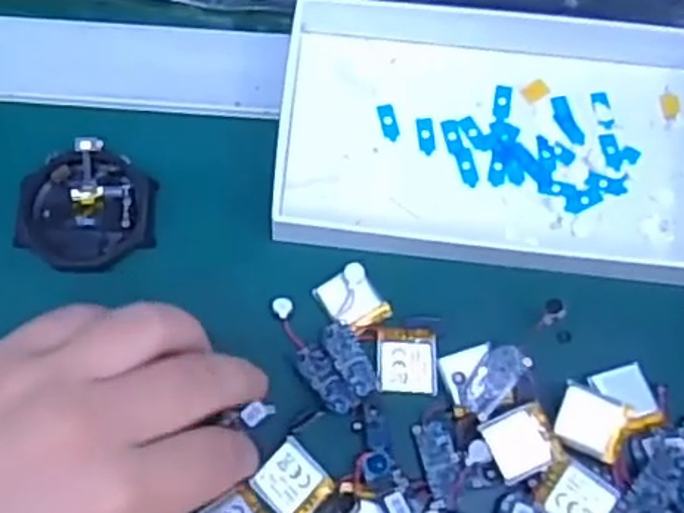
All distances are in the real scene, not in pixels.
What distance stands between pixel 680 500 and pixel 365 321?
119 millimetres

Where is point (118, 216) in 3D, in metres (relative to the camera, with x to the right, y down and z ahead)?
(-0.090, -0.017, 0.333)

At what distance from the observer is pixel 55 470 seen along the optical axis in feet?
0.76

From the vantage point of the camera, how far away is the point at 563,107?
0.36 m

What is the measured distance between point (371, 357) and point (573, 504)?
0.08 meters

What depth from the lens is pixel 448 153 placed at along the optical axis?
1.159ft

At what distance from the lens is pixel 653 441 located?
1.057 feet

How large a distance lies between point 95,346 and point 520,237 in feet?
0.57

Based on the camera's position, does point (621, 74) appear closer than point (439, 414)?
No

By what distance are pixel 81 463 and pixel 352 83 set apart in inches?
7.63

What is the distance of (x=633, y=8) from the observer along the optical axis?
1.202 feet

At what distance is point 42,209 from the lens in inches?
13.06

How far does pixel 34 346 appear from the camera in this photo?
0.831 ft

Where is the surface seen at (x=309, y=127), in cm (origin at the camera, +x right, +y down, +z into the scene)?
(-1.4, -5.4, 34.9)

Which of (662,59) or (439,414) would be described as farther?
(662,59)

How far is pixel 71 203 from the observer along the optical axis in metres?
0.34

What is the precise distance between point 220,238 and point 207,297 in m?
0.02

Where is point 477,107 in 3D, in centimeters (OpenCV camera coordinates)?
(5.5, -6.4, 36.0)

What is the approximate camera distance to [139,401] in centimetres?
24.7

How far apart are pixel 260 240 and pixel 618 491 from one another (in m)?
0.15
